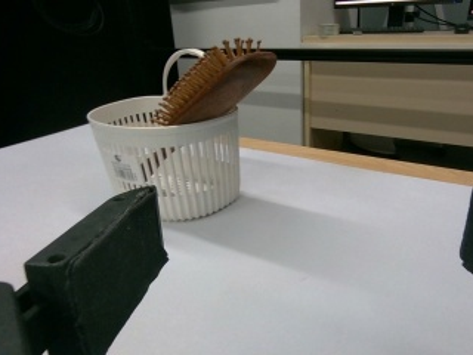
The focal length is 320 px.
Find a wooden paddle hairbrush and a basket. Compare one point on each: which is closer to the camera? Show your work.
Wooden paddle hairbrush: at (228, 71), depth ≈ 24.2 cm
Basket: at (179, 159), depth ≈ 29.4 cm
Compare the depths: 24.2 < 29.4
Closer: wooden paddle hairbrush
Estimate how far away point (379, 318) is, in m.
0.212
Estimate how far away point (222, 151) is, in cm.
31.8
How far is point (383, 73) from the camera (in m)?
1.328
